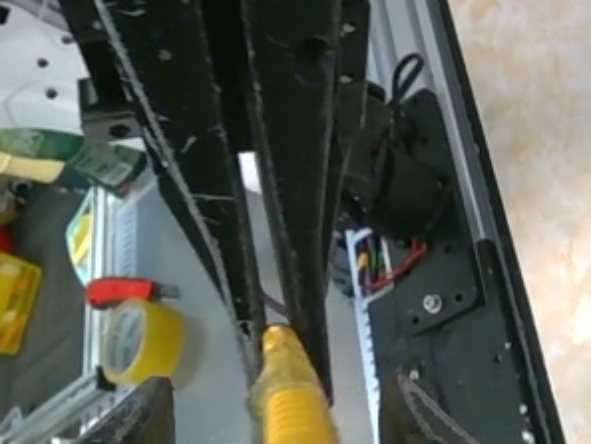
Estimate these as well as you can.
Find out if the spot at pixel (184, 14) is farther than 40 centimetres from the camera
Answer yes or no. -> No
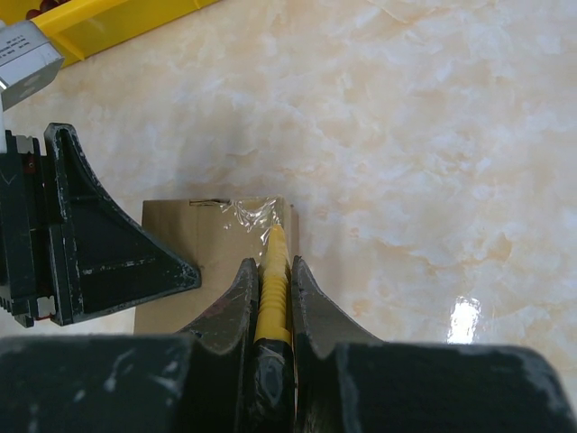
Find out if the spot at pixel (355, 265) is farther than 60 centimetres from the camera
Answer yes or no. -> No
